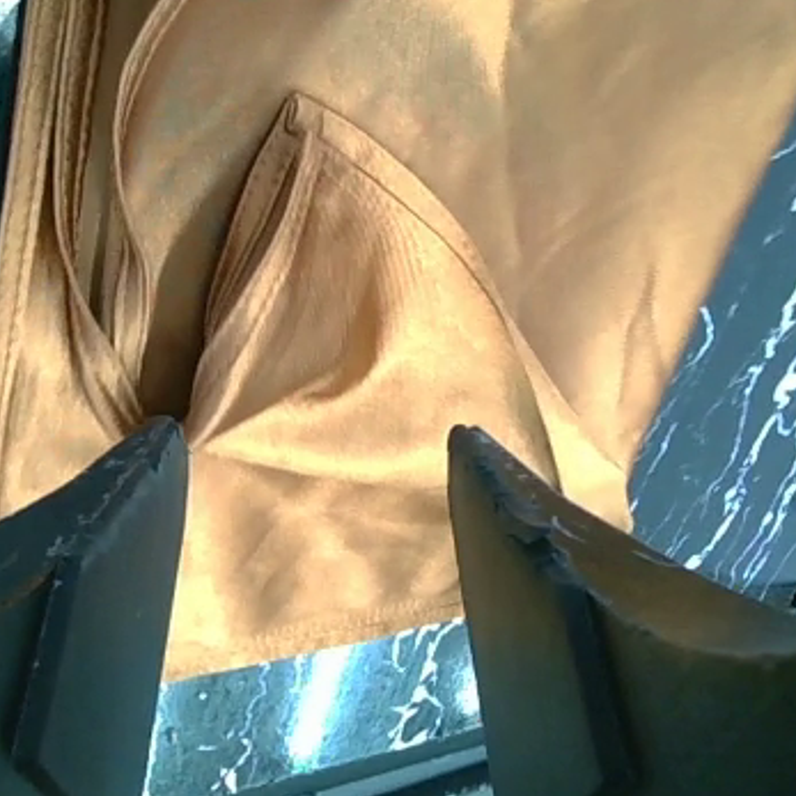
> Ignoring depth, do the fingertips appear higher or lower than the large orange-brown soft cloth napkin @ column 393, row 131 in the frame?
lower
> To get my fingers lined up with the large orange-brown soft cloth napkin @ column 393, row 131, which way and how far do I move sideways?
right by 0.7 inches
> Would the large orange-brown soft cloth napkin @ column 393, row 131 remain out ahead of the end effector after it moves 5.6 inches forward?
no
